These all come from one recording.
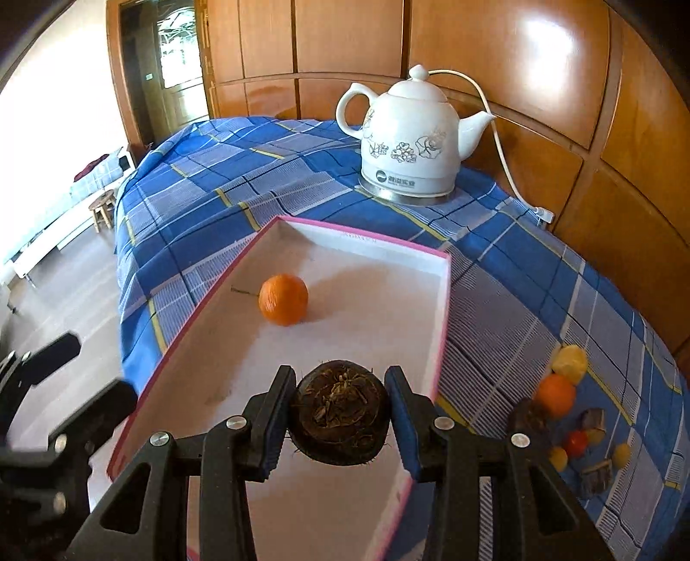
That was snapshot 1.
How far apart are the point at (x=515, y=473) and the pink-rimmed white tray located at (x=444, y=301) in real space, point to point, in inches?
6.3

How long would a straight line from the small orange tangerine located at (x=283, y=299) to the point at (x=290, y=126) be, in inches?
25.6

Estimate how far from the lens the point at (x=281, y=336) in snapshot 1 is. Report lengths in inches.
8.4

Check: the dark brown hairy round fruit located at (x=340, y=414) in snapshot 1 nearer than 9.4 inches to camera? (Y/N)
Y

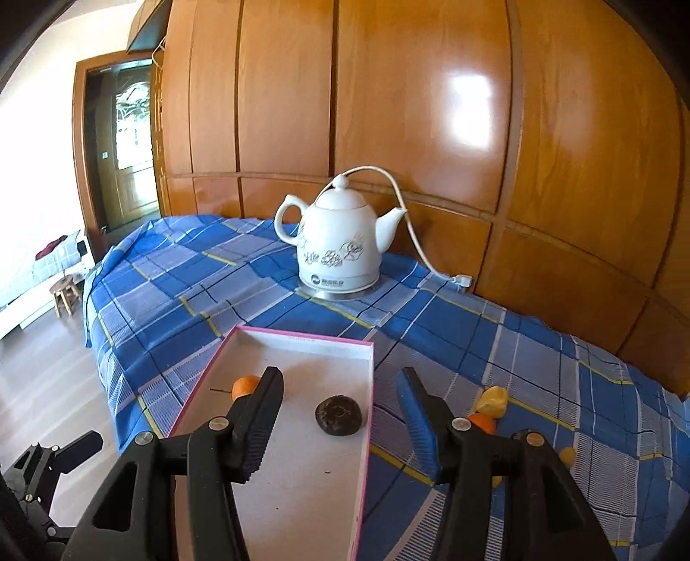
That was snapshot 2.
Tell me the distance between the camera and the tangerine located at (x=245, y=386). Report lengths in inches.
9.8

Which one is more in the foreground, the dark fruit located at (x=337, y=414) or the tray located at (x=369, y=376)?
dark fruit

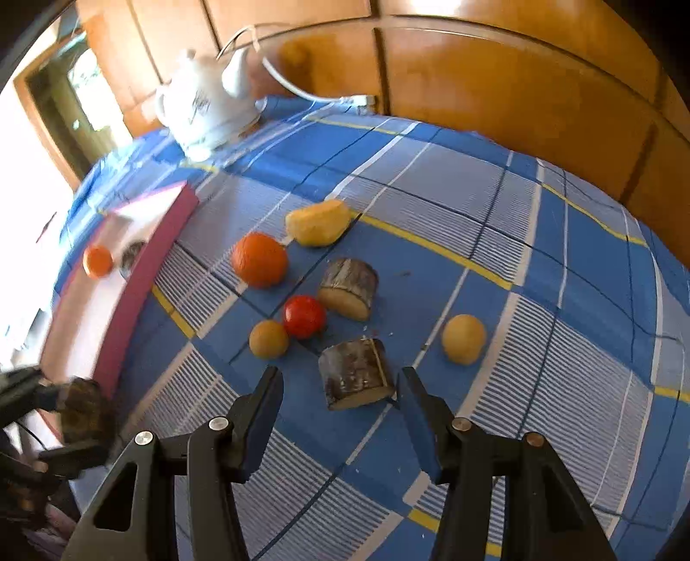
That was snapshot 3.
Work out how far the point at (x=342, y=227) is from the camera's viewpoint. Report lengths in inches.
7.7

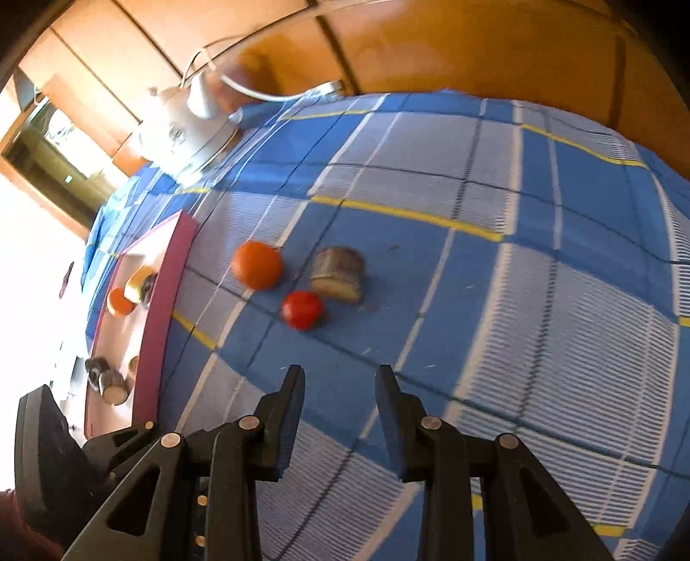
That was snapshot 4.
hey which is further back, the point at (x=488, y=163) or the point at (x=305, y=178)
point at (x=305, y=178)

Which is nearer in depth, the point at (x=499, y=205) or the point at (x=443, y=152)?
point at (x=499, y=205)

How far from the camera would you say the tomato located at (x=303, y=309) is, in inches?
6.5

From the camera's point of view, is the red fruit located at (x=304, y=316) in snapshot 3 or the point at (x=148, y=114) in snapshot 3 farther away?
point at (x=148, y=114) in snapshot 3

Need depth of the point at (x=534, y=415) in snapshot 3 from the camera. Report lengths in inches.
4.5

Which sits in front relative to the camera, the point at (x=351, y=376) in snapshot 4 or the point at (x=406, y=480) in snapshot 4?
point at (x=406, y=480) in snapshot 4

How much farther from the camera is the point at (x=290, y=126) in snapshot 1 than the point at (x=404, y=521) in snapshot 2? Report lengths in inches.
17.5

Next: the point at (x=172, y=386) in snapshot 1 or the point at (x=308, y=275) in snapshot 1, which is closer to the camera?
point at (x=172, y=386) in snapshot 1

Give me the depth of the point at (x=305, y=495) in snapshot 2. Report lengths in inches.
7.5

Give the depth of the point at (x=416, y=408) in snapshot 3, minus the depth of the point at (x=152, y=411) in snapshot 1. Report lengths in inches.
-2.6

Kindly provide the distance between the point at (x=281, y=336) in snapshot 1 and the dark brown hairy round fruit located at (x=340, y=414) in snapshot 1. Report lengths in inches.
5.0

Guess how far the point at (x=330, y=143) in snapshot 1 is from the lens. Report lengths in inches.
20.2

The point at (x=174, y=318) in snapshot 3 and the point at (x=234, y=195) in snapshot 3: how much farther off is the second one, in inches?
2.7

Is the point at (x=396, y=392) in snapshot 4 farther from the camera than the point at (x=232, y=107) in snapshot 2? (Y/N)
N

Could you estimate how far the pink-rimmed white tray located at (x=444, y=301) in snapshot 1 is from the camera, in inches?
7.8

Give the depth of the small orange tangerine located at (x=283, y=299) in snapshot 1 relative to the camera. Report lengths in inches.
7.7

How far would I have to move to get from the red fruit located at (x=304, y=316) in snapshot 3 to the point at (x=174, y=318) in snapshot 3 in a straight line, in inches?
4.7

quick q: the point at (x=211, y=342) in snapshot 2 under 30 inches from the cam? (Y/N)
Y

